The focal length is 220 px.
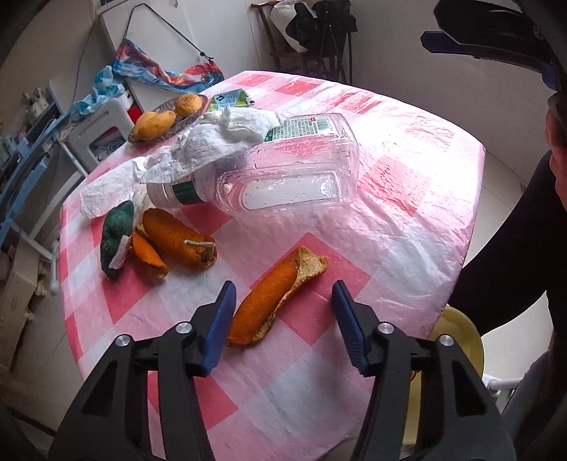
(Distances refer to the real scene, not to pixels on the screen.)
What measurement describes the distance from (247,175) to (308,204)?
5.3 cm

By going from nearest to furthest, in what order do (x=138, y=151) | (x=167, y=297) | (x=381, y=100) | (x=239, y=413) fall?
(x=239, y=413), (x=167, y=297), (x=381, y=100), (x=138, y=151)

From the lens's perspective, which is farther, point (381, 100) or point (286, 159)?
point (381, 100)

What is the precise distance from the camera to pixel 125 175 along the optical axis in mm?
215

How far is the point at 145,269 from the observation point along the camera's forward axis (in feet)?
0.504

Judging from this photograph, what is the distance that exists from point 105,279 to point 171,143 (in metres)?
0.202

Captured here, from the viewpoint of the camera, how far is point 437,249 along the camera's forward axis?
4.90 inches

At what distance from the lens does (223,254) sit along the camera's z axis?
15.2 cm

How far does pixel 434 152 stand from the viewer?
0.575 ft

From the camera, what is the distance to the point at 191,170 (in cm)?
12.9

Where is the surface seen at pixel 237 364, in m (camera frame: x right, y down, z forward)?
(-0.026, 0.077, 0.107)

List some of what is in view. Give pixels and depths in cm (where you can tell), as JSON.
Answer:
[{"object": "yellow bin", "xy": [464, 337]}, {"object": "flattened carton", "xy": [230, 99], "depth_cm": 23.0}, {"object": "clear plastic bottle", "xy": [284, 170]}, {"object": "orange peel strip", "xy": [275, 294], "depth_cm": 11.4}, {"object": "worktop", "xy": [408, 199], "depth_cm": 15.2}, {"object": "fruit dish", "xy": [160, 121], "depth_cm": 26.7}]

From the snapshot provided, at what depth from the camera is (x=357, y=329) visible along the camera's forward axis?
78 mm

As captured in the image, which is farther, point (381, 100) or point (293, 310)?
point (381, 100)

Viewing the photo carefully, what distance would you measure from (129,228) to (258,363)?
138 millimetres

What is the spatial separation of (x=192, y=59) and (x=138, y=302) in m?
1.229

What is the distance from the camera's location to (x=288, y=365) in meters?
0.104

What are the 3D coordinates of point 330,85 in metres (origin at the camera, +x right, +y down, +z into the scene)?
(0.078, -0.230, 0.287)
